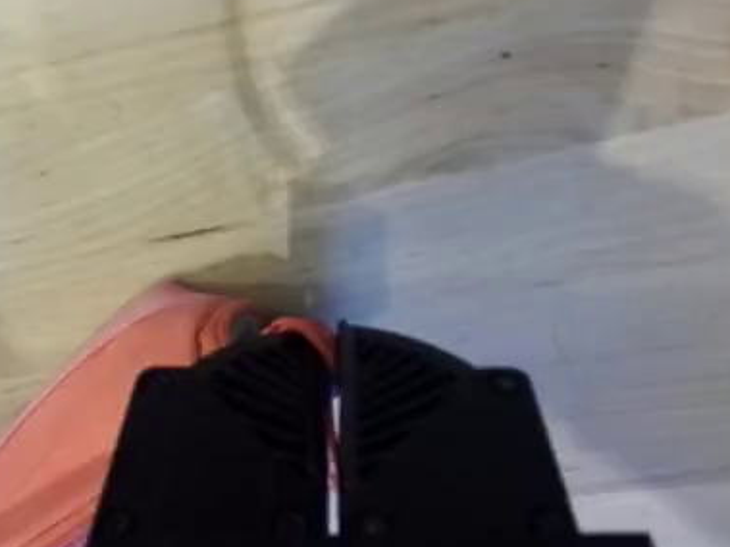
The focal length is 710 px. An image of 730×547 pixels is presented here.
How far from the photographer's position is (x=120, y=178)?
249 mm

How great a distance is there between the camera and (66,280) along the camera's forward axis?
269 mm

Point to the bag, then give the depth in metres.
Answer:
(68, 468), 0.240 metres

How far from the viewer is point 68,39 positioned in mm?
232

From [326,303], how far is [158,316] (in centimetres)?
6.0

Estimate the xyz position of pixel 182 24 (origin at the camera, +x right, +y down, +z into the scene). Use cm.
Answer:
(-5.9, -8.1, 22.5)

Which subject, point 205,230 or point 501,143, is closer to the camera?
point 501,143

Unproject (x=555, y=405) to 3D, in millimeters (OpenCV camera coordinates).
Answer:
(70, 49, 263)

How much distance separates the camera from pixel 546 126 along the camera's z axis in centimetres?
22.5

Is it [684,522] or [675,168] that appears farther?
[684,522]

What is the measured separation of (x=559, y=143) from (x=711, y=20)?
5.3cm

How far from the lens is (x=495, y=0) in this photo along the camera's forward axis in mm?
212

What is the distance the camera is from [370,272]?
251 millimetres

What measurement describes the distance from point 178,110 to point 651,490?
0.223m

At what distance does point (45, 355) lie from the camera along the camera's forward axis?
284 mm

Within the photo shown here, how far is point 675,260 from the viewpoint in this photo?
0.776 feet

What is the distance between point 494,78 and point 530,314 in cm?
8.3

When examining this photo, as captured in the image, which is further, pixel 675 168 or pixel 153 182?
pixel 153 182
